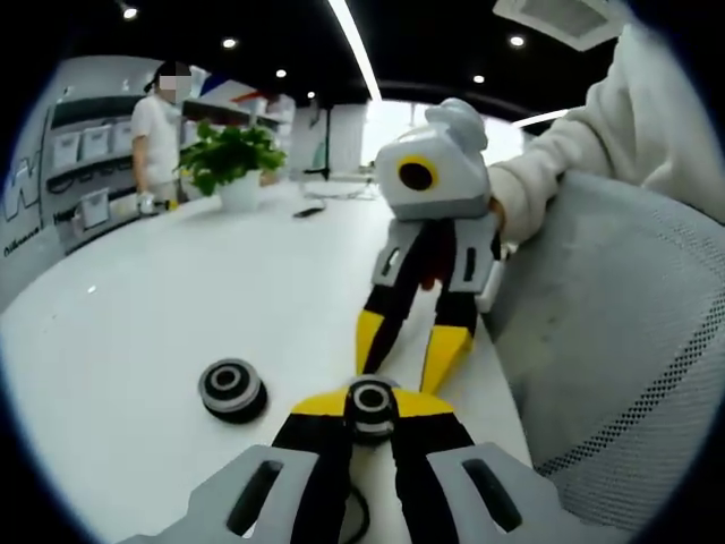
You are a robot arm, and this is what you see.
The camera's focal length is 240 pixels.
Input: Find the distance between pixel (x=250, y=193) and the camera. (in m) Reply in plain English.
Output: Seen from the camera, pixel (x=250, y=193) lies at a depth of 0.674m.
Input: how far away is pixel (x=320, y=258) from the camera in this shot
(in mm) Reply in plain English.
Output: The camera is separated from pixel (x=320, y=258) by 344mm.
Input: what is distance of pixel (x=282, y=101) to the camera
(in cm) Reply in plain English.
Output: The estimated depth of pixel (x=282, y=101) from the camera is 330.3cm.
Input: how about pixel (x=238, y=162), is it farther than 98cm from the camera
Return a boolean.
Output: false
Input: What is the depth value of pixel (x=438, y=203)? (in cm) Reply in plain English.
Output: The distance from the camera to pixel (x=438, y=203) is 15.6cm.
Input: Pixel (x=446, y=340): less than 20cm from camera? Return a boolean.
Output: true
